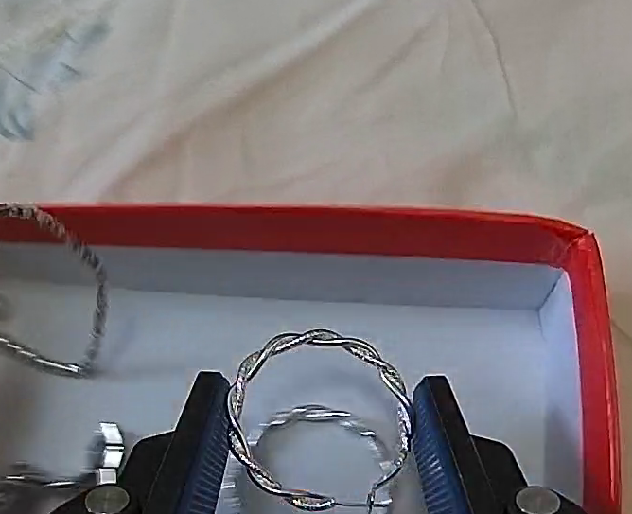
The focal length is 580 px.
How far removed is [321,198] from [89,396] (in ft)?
0.282

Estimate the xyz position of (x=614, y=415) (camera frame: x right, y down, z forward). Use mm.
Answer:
(54, 29, 94)

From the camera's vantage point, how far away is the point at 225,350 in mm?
150

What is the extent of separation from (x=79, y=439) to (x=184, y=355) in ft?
0.124

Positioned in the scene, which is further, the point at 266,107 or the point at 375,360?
the point at 266,107

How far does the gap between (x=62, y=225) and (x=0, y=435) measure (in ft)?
0.216

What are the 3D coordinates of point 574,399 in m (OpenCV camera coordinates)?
(0.054, 0.030, 0.111)

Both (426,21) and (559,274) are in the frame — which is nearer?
(559,274)

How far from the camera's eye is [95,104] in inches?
8.02

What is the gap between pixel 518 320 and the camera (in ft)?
0.453

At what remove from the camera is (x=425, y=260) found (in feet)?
0.429

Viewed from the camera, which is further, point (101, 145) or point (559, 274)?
point (101, 145)

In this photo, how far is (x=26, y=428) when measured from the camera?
0.147m

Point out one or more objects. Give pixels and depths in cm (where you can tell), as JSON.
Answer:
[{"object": "twisted silver bangle", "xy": [308, 341]}, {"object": "box", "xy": [587, 354], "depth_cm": 10.7}, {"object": "chain", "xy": [25, 348]}]

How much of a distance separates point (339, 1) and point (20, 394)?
17.6 cm

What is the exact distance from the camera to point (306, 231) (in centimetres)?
13.0

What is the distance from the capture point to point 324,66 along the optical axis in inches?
7.48

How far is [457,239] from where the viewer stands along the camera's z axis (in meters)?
0.124
